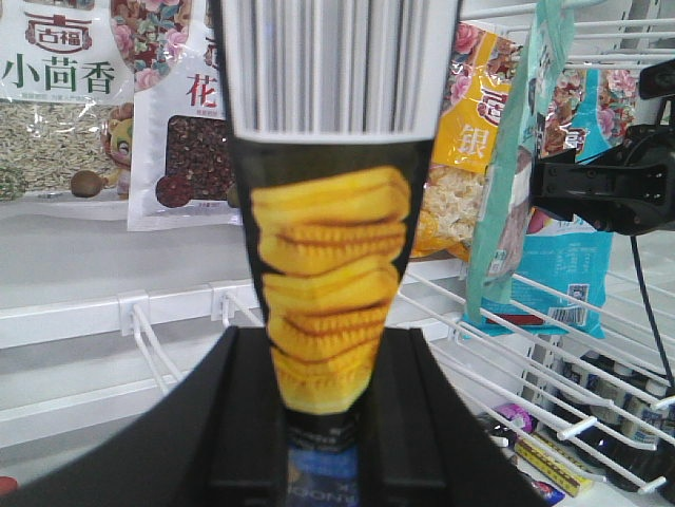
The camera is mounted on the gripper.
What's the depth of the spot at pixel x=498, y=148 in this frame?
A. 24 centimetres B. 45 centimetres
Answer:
A
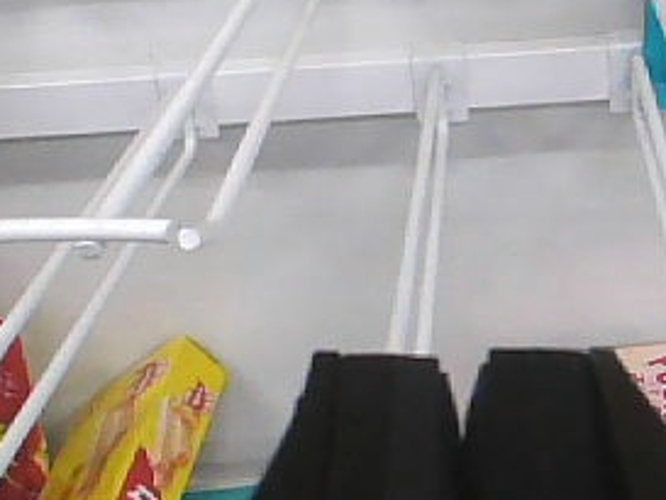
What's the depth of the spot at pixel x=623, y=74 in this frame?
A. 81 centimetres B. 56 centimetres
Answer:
B
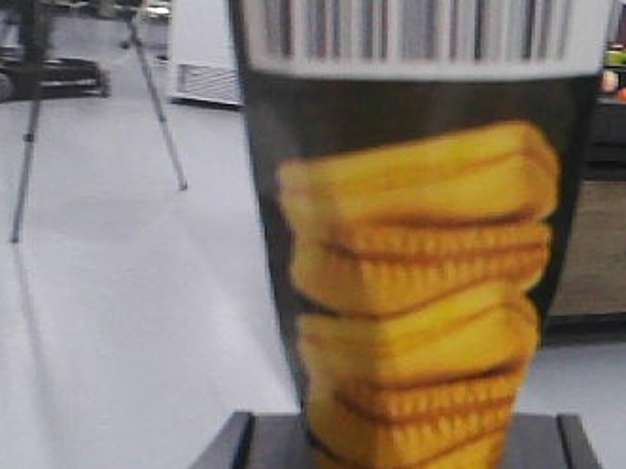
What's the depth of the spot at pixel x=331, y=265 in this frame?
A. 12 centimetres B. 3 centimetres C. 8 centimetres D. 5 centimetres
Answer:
C
